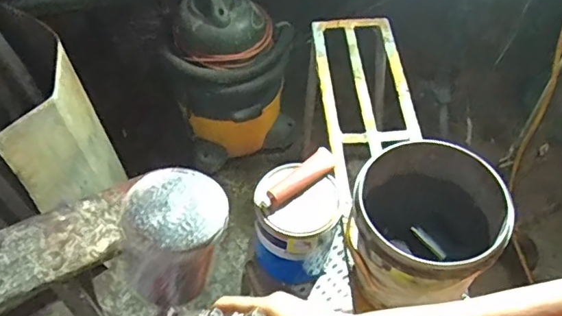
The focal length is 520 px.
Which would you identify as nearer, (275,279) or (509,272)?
(275,279)

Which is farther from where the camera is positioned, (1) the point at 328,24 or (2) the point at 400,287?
(1) the point at 328,24

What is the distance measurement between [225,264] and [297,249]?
0.72 metres

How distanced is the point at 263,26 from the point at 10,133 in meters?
0.74

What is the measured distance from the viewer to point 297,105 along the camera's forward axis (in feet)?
5.77

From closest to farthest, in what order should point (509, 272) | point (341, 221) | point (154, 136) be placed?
point (341, 221), point (509, 272), point (154, 136)

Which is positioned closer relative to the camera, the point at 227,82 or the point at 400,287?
the point at 400,287

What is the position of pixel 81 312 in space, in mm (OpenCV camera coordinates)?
(-458, 357, 1248)

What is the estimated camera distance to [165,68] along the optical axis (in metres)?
1.76

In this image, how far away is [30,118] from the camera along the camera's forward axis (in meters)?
1.20

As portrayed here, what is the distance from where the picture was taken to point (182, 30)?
5.436ft

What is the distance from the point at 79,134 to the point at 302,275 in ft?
2.36

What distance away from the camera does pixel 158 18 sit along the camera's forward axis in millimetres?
1667

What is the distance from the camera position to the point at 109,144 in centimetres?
158.7

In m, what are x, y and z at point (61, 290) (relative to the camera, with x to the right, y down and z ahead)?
(-0.483, 0.293, 1.199)

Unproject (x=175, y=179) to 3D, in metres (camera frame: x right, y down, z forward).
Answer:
(-0.085, 0.017, 0.435)

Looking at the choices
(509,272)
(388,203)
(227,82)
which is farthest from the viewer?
(227,82)

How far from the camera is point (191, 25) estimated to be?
162.4cm

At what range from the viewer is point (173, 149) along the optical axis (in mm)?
1941

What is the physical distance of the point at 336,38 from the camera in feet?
4.48

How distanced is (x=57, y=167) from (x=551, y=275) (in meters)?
1.55

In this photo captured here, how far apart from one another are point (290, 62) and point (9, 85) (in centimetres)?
81.0

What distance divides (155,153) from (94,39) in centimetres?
44.9
